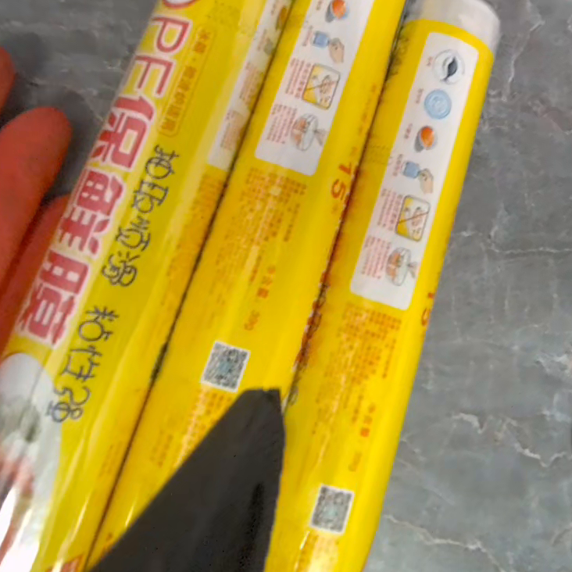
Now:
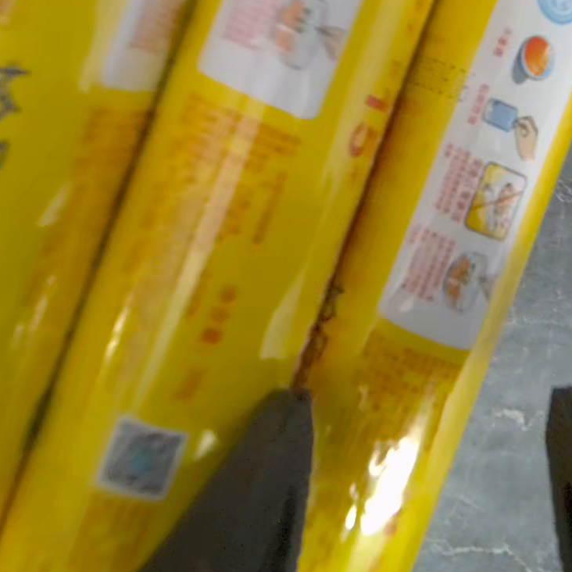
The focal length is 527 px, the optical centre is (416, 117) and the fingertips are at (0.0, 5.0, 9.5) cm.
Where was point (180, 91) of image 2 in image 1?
[244, 167]
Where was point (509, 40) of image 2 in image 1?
[411, 129]
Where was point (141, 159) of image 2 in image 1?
[221, 204]
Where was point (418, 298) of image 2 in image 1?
[372, 278]
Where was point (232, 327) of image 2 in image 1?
[273, 288]
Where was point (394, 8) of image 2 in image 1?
[350, 120]
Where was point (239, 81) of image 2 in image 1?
[274, 159]
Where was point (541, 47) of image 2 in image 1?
[429, 131]
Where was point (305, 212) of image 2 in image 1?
[310, 224]
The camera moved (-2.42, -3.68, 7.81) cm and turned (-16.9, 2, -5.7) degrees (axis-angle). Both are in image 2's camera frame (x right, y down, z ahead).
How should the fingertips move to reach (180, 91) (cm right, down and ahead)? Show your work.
Same point in image 1: (244, 167)
Lens distortion: small, but non-square pixels can throw off triangulation
Depth ≈ 8.0 cm
Right of the camera = (x - centre x) · depth / focal length = (180 - 416) · 8.0 / 527 = -3.6 cm
Down from the camera = (y - centre y) · depth / focal length = (91 - 117) · 8.0 / 527 = -0.4 cm
From the fingertips = (right, down, depth) - fingertips = (-3.6, -0.4, 8.0) - (0.0, 5.0, 9.5) = (-3.6, -5.4, -1.5) cm
Is that point where the fingertips would close? no
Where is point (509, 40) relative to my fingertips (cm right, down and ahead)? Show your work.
Same point in image 1: (411, 129)
Lens distortion: small
Corrected for the turn = (411, 129) rotated by (16.9, -2, 5.7) degrees = (399, -31)
Shift in x = 399 - 509 = -110 px
Pixels from centre = 399 - 416 = -17 px
Depth = (focal length · move right - pixels from centre · move ahead) / shift = (527 · (-2.42) - (-17) · 7.81) / (-110) = (-1275.34 - (-132.77)) / (-110) = -1142.57 / (-110) = 10.4 cm
Right of the camera = (x - centre x) · depth / focal length = (509 - 416) · 10.4 / 527 = 1.8 cm
Down from the camera = (y - centre y) · depth / focal length = (40 - 117) · 10.4 / 527 = -1.5 cm
From the fingertips = (right, down, depth) - fingertips = (1.8, -1.5, 10.4) - (0.0, 5.0, 9.5) = (1.8, -6.5, 0.9) cm
Is that point where the fingertips would close? no
